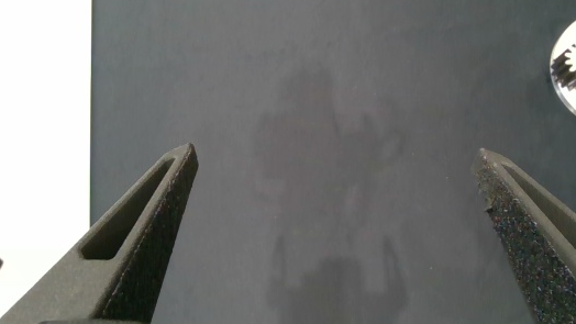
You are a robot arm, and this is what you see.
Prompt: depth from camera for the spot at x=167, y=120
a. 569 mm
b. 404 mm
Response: b

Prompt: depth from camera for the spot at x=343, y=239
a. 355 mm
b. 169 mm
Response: a

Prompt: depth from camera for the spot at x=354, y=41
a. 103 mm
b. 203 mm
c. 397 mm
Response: c

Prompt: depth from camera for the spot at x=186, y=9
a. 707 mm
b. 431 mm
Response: b

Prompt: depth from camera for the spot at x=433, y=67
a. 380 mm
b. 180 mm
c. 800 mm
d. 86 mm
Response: a

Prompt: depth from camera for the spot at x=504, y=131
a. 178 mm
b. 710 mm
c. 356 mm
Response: c

